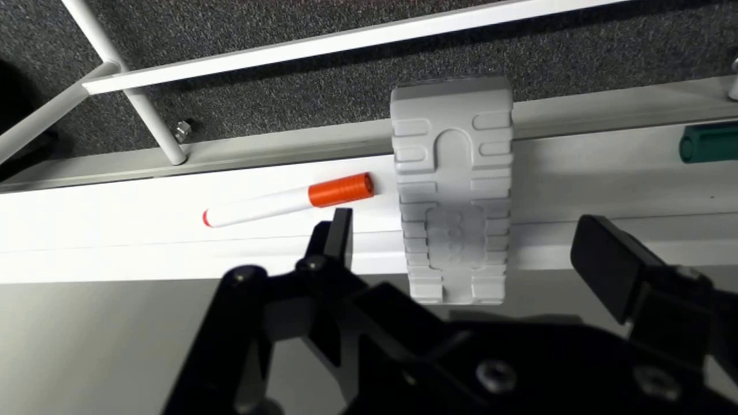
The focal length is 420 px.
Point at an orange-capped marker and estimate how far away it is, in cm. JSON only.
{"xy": [288, 199], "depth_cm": 28.7}
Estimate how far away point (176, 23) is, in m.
0.981
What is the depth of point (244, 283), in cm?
10.6
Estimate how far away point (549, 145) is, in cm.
25.2
